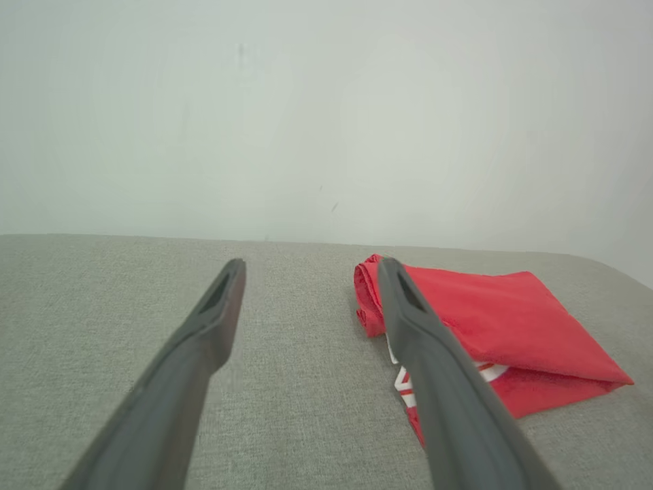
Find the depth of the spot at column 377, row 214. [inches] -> 25.1 inches
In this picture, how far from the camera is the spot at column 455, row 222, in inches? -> 26.9 inches
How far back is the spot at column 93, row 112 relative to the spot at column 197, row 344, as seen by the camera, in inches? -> 15.2 inches
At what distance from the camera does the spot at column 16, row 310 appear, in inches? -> 10.0 inches
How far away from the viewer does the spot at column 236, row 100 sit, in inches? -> 19.7 inches
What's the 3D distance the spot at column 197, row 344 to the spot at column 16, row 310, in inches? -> 11.5 inches
